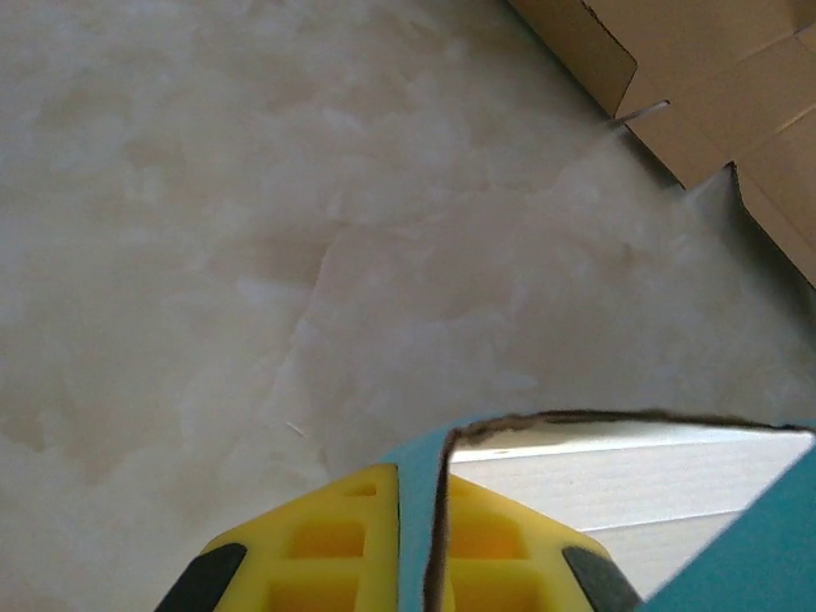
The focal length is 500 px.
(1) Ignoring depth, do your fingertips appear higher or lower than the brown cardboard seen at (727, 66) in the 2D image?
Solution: lower
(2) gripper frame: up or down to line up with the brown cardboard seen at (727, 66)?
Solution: up
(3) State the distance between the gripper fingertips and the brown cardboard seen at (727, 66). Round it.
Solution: approx 34 cm
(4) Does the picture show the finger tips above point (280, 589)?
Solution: yes
